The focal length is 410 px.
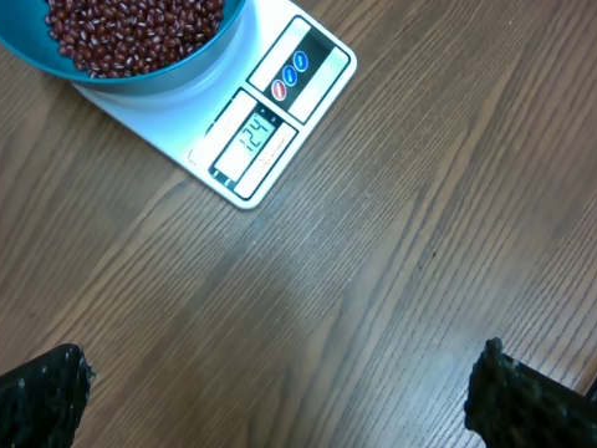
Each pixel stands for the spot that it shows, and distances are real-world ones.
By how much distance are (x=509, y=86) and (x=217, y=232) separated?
273mm

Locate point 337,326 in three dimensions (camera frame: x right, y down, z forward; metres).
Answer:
(0.030, 0.080, 0.316)

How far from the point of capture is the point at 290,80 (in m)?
0.31

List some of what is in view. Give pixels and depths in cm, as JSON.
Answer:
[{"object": "bright blue bowl", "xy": [16, 51], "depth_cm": 20.9}, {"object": "white scale", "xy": [260, 130], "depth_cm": 30.4}]

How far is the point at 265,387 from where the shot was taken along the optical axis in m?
0.31

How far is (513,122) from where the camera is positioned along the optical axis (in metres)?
0.34

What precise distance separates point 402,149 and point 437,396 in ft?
0.65

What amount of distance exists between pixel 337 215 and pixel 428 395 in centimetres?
15.8

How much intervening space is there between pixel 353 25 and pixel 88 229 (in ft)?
0.88

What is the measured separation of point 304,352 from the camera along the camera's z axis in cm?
31.2

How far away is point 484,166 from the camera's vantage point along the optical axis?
1.108 feet

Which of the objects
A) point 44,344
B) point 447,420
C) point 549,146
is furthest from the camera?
point 549,146

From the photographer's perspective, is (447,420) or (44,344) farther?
(447,420)

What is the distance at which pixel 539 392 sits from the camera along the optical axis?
73mm

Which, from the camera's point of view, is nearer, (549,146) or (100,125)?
(100,125)

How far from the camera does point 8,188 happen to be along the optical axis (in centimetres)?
30.1

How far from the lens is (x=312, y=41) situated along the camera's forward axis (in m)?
0.31

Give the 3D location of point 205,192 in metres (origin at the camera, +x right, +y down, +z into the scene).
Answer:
(-0.073, -0.025, 0.314)
